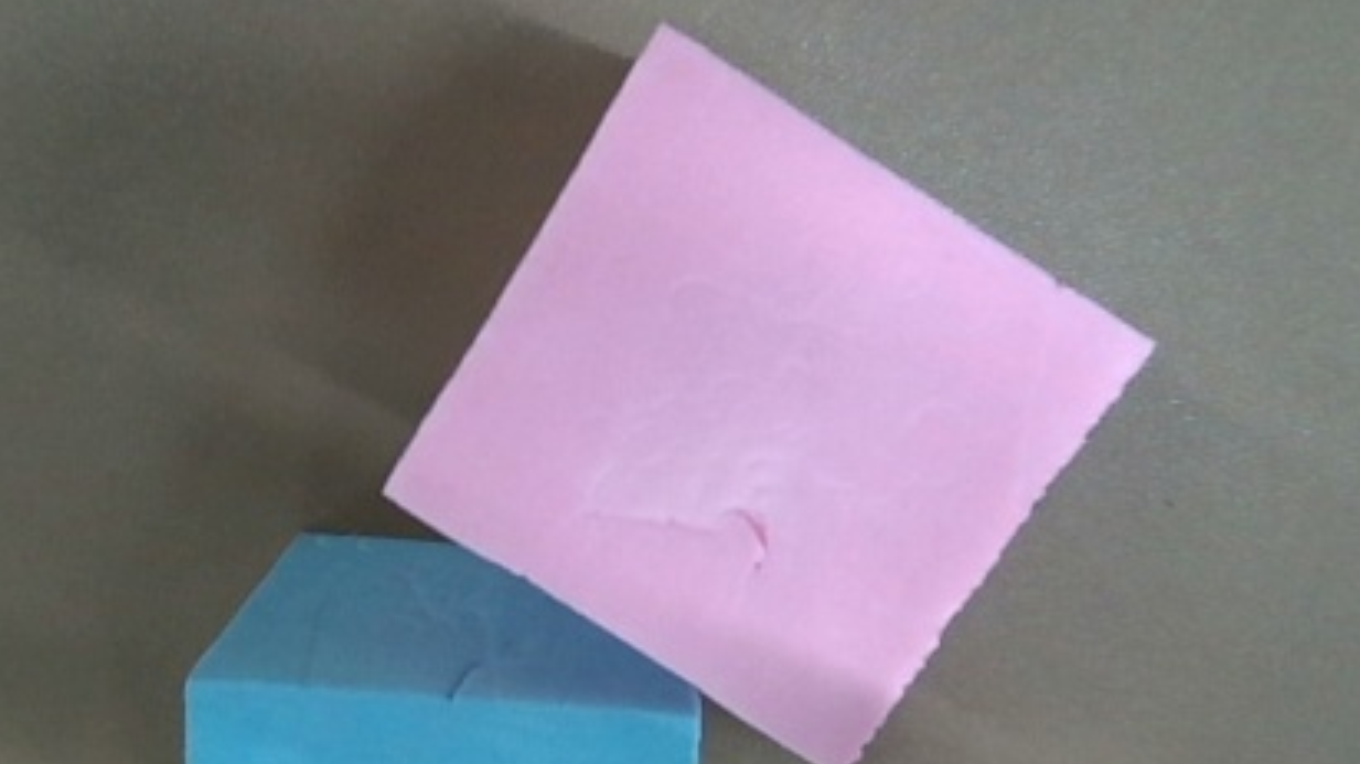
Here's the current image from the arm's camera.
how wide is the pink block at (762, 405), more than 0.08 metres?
No

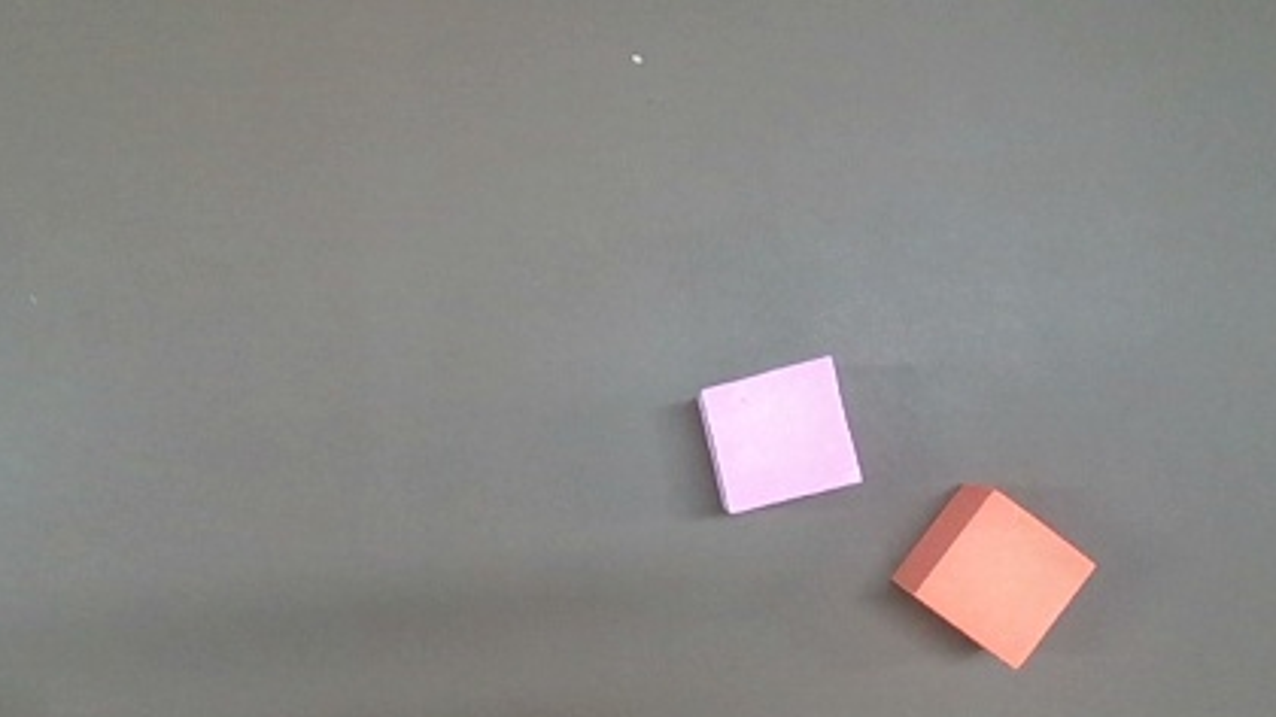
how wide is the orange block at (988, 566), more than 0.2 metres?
No

